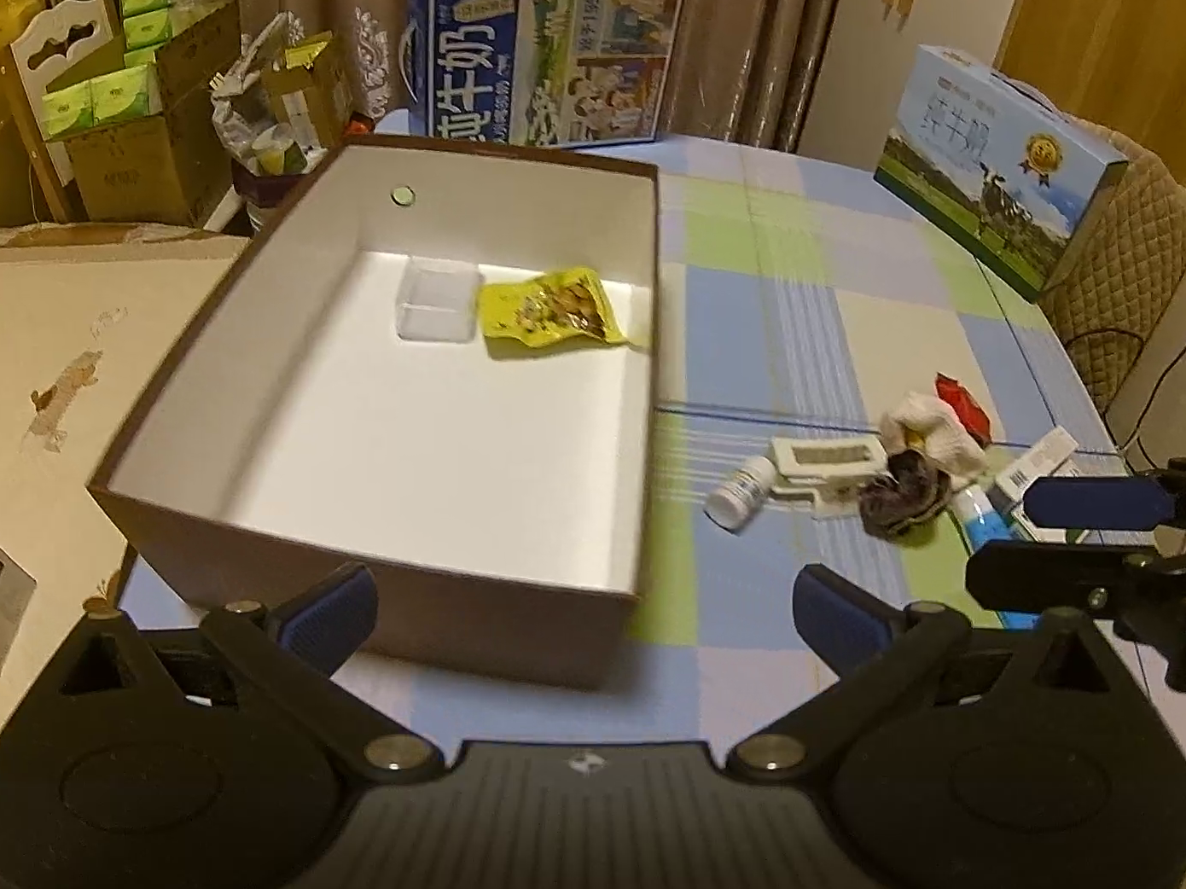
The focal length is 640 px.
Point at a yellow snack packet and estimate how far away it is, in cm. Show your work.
Location: (549, 306)
Edge pixels: (477, 314), (611, 305)
Apparent size = √((611 − 477)² + (314 − 305)²) = 134 px
Actual size ≈ 10.2 cm
Depth = focal length × actual size ÷ apparent size = 640 × 10.2 ÷ 134 = 48.7 cm
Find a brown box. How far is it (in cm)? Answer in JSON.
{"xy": [397, 403], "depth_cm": 41.4}
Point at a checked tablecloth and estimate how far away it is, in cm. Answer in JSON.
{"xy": [806, 284], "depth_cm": 55.6}
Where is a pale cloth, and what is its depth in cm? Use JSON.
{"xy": [938, 427], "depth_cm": 39.5}
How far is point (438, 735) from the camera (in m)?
0.277
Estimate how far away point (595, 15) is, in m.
0.549
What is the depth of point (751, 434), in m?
0.433
